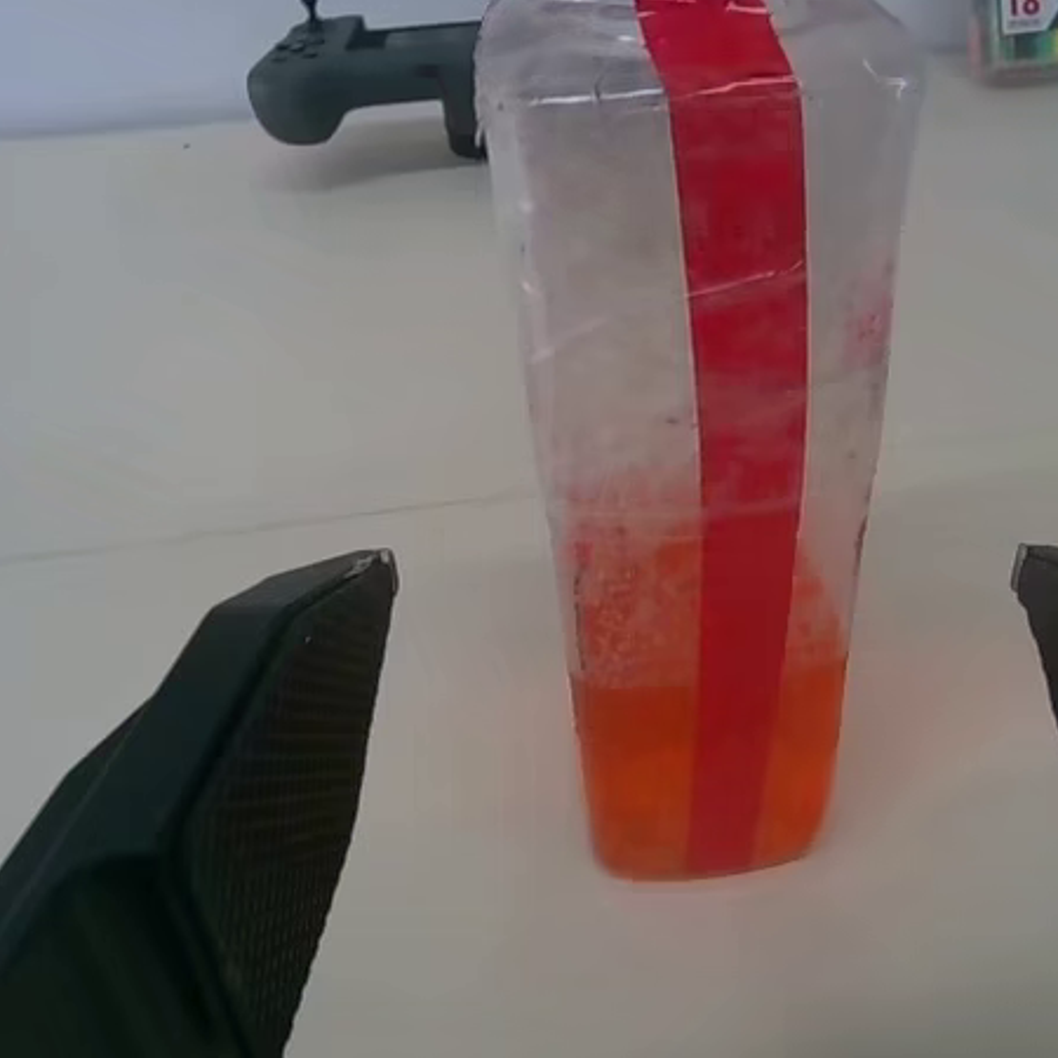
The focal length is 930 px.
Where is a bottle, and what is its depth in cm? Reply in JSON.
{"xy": [704, 95], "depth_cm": 8.8}
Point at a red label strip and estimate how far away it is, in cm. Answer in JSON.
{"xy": [708, 29], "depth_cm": 8.9}
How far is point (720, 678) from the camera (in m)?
0.128
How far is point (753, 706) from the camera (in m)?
0.132
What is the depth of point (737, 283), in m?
0.098
